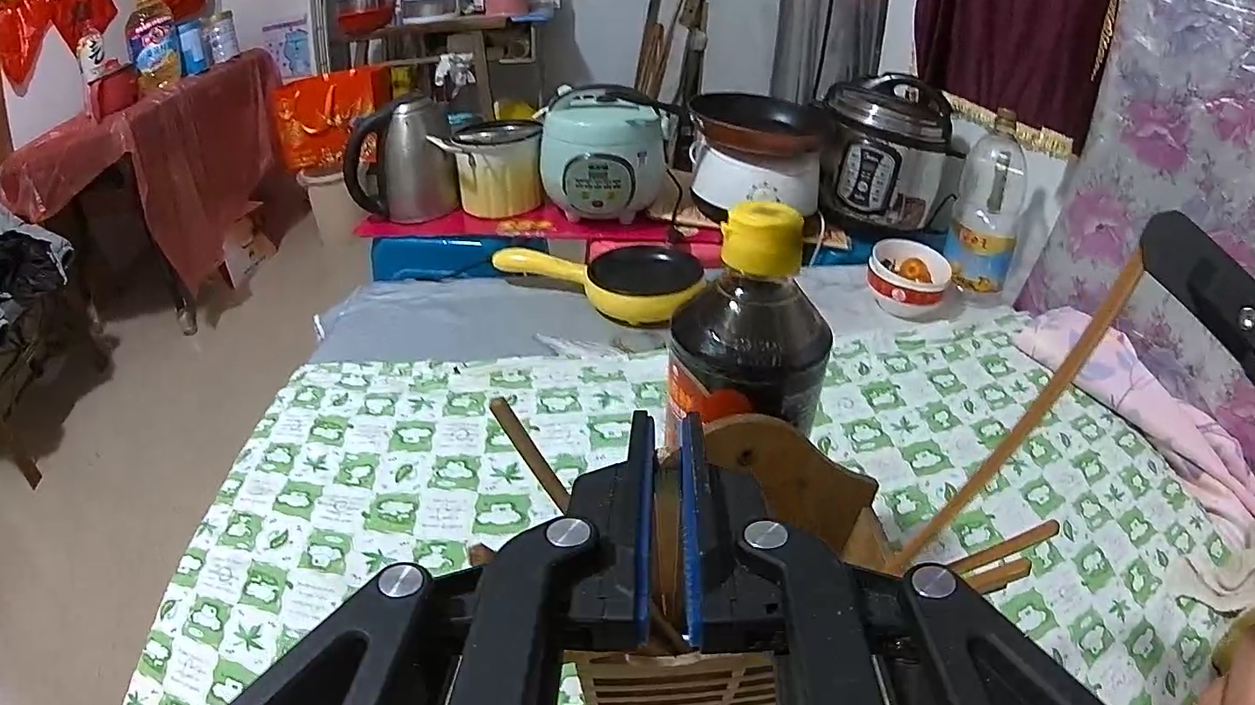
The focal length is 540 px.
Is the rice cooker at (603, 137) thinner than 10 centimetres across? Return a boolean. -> false
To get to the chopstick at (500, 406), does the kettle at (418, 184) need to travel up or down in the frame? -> down
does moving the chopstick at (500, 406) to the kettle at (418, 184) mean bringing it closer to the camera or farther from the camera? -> farther
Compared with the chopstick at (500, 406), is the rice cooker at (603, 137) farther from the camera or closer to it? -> farther
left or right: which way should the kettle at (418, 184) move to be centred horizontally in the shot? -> right
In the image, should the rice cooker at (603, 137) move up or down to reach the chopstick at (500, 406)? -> down
